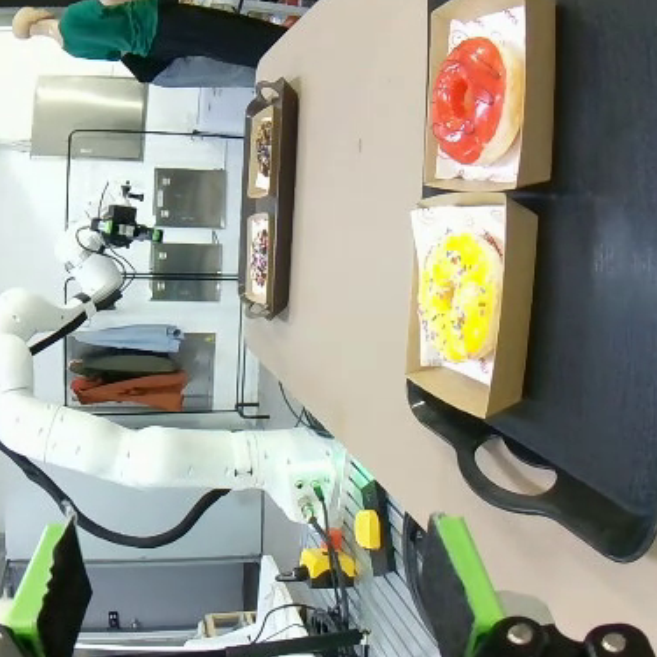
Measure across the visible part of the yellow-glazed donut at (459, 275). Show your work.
True span ≈ 9.1 cm
Edges: (459, 233), (459, 361)
Apparent span = 361 − 233 = 128 px
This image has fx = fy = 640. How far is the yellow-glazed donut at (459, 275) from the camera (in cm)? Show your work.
Distance from the camera = focal length × true span ÷ apparent span = 640 × 9.1 ÷ 128 = 45.5 cm
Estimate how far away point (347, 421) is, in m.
0.741
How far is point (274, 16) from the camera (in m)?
3.049
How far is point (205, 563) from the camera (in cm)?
480.8
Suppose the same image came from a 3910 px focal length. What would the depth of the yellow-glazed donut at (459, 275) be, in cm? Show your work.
Distance from the camera = focal length × true span ÷ apparent span = 3910 × 9.1 ÷ 128 = 278.0 cm
